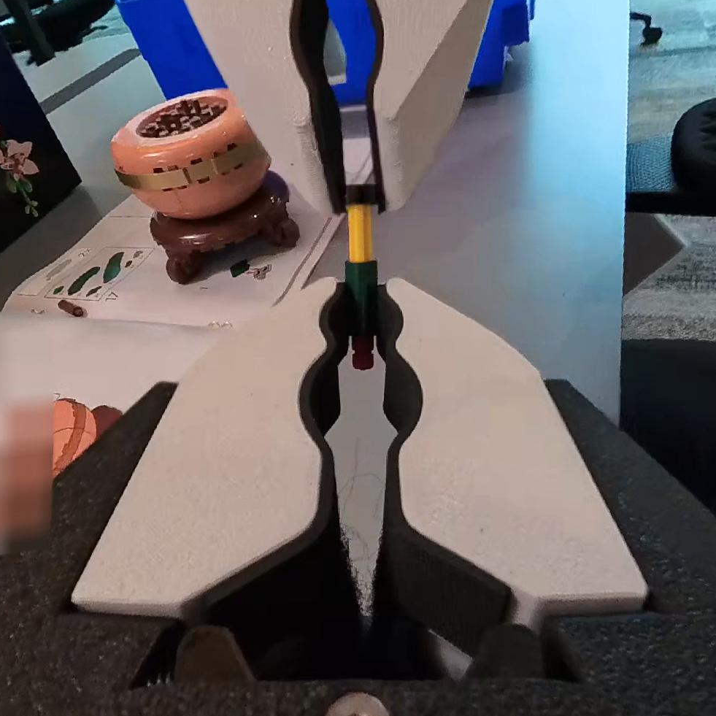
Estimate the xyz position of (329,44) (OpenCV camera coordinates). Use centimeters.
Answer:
(-0.9, -9.8, 17.6)

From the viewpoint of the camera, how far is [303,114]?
0.11 m

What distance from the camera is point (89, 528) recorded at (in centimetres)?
7.4

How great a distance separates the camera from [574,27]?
0.47m

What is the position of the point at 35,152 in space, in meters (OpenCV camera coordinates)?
(-0.225, -0.146, 0.402)

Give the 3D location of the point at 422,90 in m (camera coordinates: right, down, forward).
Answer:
(0.013, -0.052, 0.110)

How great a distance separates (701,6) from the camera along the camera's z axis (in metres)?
2.27

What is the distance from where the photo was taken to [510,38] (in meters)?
0.37

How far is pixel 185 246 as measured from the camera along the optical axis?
0.30 metres

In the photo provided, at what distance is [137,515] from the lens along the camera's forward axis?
75mm

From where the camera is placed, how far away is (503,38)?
374mm

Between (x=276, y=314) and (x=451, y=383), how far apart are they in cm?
3.7

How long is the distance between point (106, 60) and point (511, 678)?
865 mm

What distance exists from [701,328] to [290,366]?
123.7 cm

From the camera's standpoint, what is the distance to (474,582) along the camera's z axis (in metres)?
0.07
